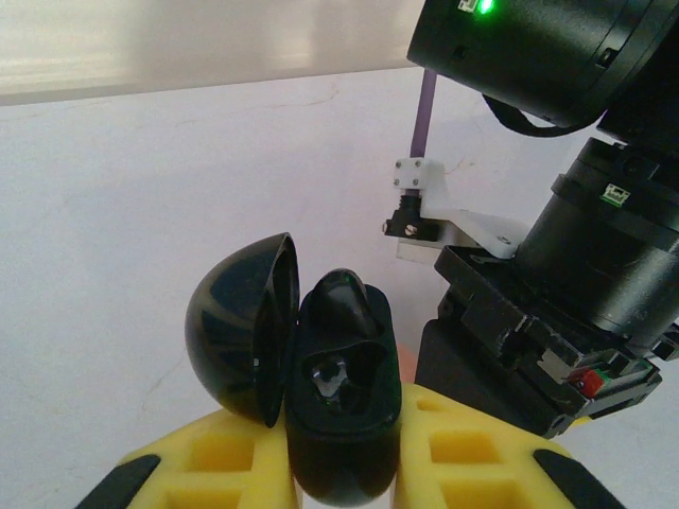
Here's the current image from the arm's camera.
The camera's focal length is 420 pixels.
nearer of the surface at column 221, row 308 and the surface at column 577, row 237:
surface at column 221, row 308
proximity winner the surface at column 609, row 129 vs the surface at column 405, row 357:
surface at column 609, row 129
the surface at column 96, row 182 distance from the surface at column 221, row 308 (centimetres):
30.6
